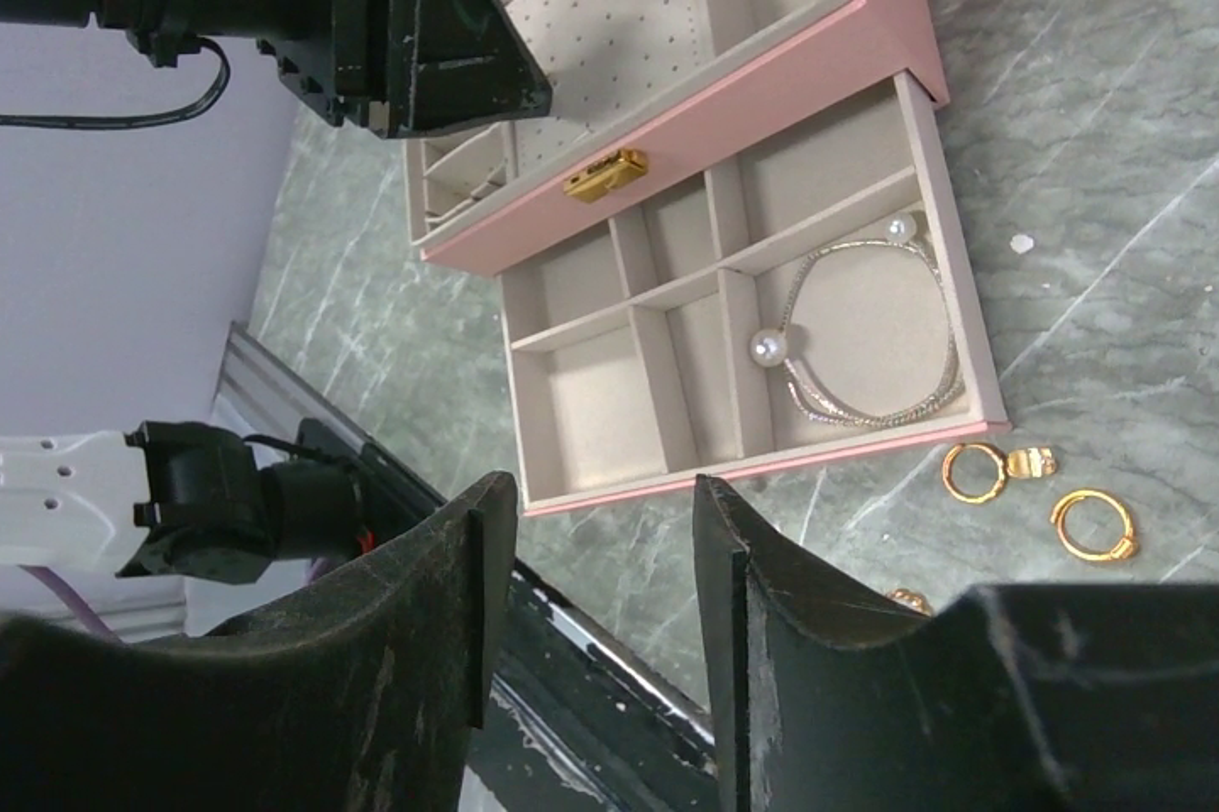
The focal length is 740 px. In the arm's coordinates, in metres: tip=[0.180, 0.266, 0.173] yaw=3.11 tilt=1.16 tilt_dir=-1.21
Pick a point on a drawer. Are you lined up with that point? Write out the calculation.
Drawer: at (650, 405)
Spot straight below the gripper: (908, 500)
Error right in the picture ≈ -0.096 m
Error up in the picture ≈ 0.041 m
Picture right, in the arm's axes = (cos(yaw), sin(yaw)) = (cos(3.11), sin(3.11)) = (-1.000, 0.032)
Picture up, in the arm's axes = (-sin(yaw), cos(yaw)) = (-0.032, -1.000)
Move = error right × picture right + error up × picture up = -0.096 × (-1.000, 0.032) + 0.041 × (-0.032, -1.000) = (0.095, -0.044) m
Goal = tip + move = (0.180, 0.266) + (0.095, -0.044) = (0.275, 0.222) m
Distance to move = √(0.095² + (-0.044)²) = 0.105 m
Lined up (within 0.02 m)? 0.105 ≥ 0.02, so no
